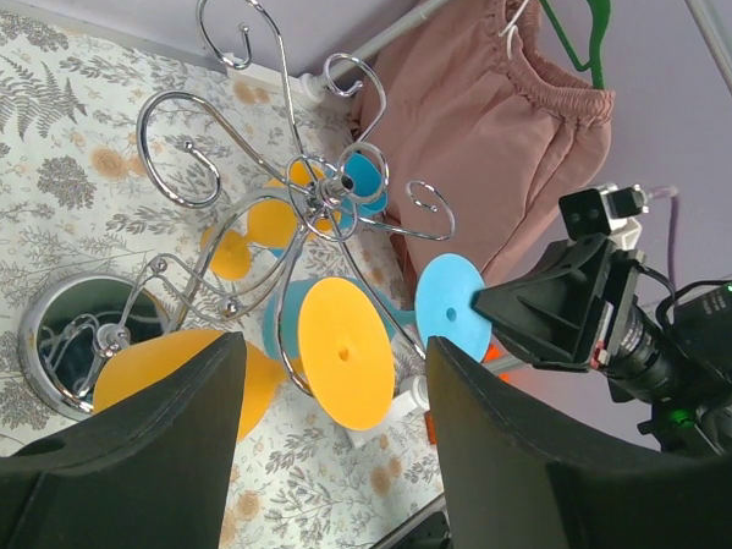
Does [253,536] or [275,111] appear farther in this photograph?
[275,111]

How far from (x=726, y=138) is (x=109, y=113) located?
0.782 m

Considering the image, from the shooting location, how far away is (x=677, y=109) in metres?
0.728

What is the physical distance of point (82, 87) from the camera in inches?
23.45

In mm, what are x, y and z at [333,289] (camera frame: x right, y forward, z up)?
(-17, 261, -7)

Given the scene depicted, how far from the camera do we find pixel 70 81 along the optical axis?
1.923 ft

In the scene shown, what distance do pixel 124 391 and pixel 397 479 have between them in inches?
21.39

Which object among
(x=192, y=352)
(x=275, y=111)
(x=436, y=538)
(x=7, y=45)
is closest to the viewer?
(x=192, y=352)

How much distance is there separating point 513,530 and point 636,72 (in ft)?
2.733

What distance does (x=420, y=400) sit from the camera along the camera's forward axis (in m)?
0.817

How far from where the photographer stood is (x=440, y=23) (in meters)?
0.790

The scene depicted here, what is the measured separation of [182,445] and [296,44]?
86.2cm

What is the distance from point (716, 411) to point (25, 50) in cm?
74.6

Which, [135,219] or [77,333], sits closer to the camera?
[77,333]

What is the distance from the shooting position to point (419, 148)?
0.812 meters

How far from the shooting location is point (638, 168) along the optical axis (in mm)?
766

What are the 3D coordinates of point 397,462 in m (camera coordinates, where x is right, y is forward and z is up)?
(0.045, 0.762, -0.273)

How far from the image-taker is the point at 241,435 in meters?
0.277

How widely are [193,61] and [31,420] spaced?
541 mm

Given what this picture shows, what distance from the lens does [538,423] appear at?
0.086 m

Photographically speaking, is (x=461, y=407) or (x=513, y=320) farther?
(x=513, y=320)

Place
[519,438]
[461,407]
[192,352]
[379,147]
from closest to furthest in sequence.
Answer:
[519,438] → [461,407] → [192,352] → [379,147]

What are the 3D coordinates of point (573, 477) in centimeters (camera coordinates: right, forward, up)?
(2.2, 5.7, -2.2)
